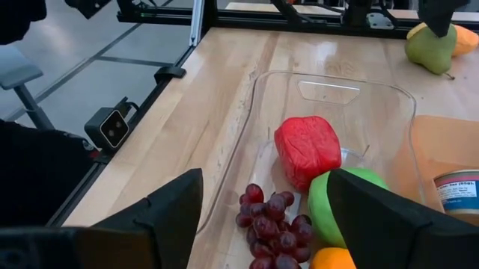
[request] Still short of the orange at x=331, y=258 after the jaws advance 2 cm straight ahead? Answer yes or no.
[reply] yes
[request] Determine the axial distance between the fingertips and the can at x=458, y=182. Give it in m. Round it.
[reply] Roughly 0.09 m.
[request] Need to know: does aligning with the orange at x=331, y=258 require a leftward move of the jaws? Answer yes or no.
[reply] no
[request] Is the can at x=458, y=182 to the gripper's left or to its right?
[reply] Going by the photo, right.
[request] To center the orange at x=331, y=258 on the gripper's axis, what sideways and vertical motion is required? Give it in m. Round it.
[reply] Go 0.06 m right and 0.10 m down.
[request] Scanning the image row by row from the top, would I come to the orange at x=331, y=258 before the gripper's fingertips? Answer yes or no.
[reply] No.
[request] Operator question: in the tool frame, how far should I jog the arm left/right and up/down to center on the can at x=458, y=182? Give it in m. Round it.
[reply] Move 0.18 m right and 0.06 m down.
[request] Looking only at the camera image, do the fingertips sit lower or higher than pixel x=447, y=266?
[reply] In the camera image, the fingertips appear higher than pixel x=447, y=266.
